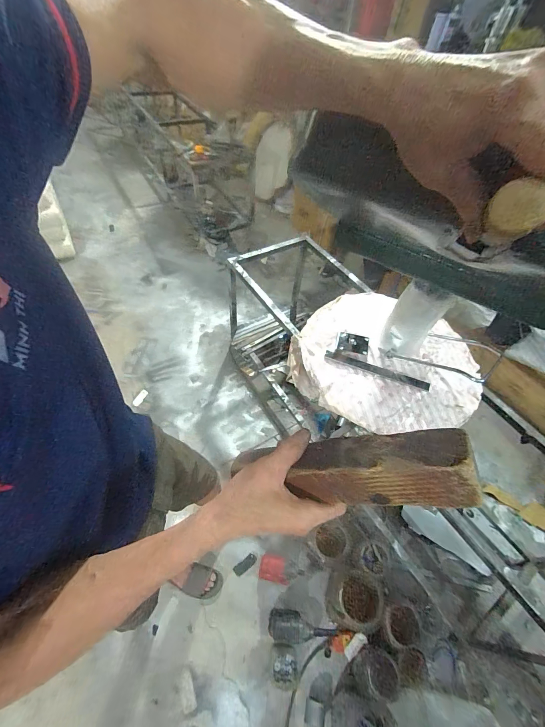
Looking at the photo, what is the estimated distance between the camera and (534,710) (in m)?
1.063

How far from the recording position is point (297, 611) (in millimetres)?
1157

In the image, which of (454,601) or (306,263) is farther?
(306,263)

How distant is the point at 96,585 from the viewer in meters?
0.279

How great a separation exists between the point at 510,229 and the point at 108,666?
5.211 feet

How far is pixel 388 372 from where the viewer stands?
101.0 cm

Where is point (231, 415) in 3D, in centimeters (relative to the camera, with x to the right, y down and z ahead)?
(-21.8, 27.8, 161.1)

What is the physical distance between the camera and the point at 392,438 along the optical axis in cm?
27.2

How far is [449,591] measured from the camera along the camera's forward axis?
1227 mm

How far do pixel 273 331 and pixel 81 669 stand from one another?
62.80 inches

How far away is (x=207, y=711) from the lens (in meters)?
0.982

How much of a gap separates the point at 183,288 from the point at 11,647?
214.6cm

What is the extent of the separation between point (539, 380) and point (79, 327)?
1.983 metres

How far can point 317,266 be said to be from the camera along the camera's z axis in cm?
244.0

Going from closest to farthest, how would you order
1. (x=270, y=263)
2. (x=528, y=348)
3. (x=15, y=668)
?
1. (x=15, y=668)
2. (x=528, y=348)
3. (x=270, y=263)

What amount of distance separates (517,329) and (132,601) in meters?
1.923

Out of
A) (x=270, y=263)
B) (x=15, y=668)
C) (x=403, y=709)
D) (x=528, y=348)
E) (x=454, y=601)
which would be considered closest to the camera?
(x=15, y=668)

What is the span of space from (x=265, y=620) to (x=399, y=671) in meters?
0.474

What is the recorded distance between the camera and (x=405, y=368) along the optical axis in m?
1.021

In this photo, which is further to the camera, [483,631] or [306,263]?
[306,263]

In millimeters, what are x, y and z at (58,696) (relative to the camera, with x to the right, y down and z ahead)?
(-690, 1071, 974)

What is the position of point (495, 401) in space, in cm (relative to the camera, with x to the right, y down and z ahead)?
(77.4, 13.1, 105.0)

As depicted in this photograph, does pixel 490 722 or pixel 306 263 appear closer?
pixel 490 722
